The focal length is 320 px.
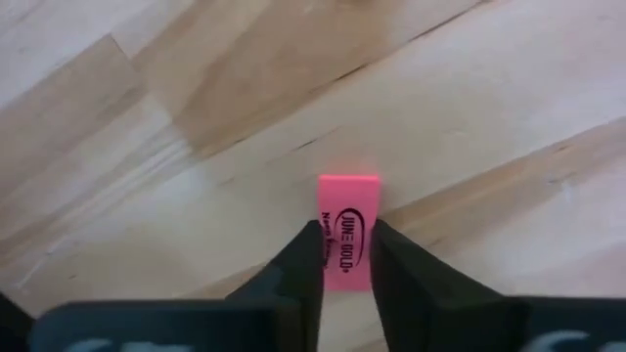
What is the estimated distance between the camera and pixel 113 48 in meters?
0.090

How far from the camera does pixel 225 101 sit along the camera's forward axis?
0.316 ft

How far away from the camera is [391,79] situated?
9.2 centimetres

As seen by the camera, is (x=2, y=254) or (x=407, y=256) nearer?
(x=407, y=256)

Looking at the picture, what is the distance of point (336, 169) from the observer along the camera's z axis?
0.106 metres

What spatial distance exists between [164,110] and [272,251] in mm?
64

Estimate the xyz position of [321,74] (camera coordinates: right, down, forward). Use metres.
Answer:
(0.002, -0.030, 0.092)

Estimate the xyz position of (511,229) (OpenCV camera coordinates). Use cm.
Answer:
(7.2, 1.9, 11.6)

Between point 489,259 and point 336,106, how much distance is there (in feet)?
0.283

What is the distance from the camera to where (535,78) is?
0.299ft

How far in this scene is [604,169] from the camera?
10.4 cm

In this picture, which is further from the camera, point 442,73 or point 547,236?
point 547,236

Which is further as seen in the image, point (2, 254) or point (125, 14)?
point (2, 254)

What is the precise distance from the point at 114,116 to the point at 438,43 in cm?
10.0

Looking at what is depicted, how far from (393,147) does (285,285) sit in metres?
0.059

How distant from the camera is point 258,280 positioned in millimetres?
64

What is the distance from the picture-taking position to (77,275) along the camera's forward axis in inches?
5.18
